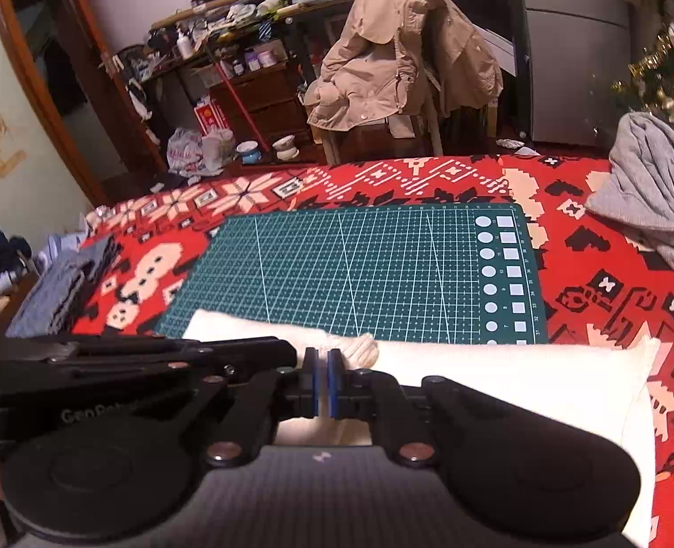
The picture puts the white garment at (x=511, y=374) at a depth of 0.144 m.
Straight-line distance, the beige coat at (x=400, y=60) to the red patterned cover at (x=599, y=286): 0.719 m.
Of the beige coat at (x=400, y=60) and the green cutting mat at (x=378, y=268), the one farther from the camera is the beige coat.
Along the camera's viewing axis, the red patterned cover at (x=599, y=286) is 0.177 m out.
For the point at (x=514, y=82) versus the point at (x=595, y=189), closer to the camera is the point at (x=595, y=189).
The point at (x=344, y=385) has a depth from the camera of 0.098 m.
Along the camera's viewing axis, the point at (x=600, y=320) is 0.161 m out.
